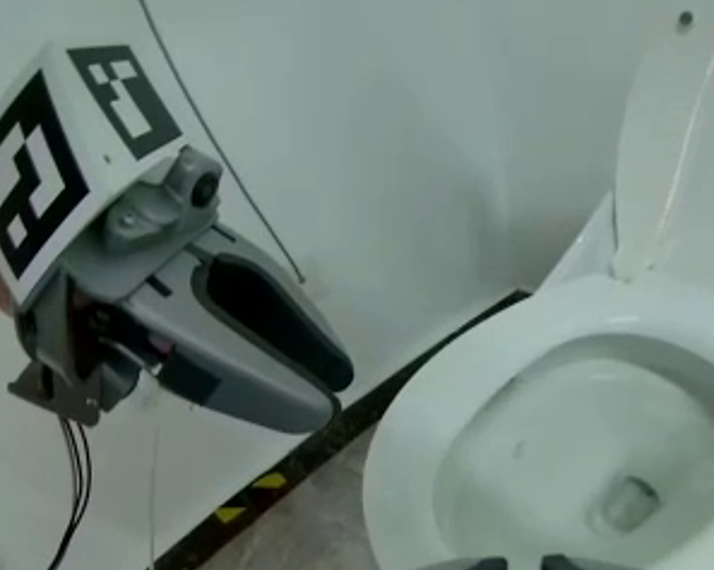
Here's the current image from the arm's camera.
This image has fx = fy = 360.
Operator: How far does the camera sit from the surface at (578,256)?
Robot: 41.5 centimeters
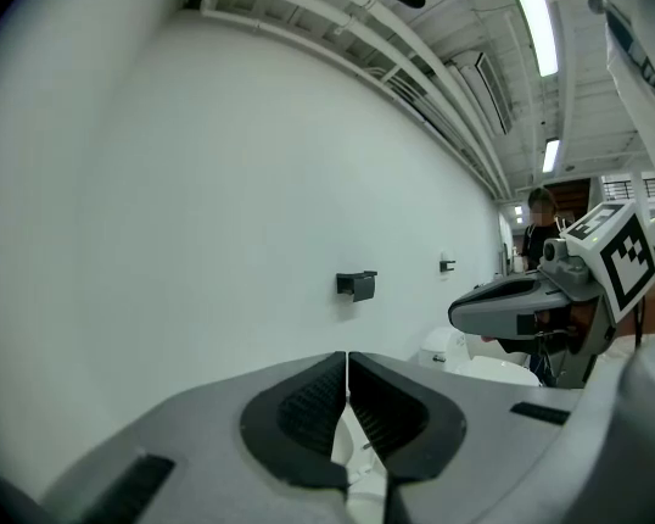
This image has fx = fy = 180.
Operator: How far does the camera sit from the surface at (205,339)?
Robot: 56.0 centimeters
